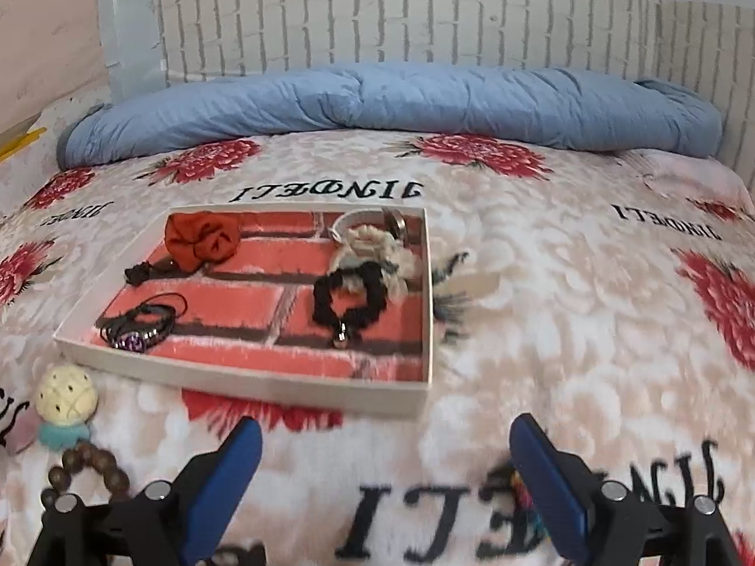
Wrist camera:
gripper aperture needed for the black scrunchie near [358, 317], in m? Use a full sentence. The real width of the black scrunchie near [358, 317] is roughly 0.061 metres.
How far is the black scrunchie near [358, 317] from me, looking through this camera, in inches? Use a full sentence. The black scrunchie near [358, 317] appears at a camera distance of 11.0 inches.
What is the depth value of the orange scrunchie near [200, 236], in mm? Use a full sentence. The z-distance from the camera to the orange scrunchie near [200, 236] is 319 millimetres.
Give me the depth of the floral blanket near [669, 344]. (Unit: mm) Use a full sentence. The estimated depth of the floral blanket near [669, 344] from the camera is 262 millimetres.
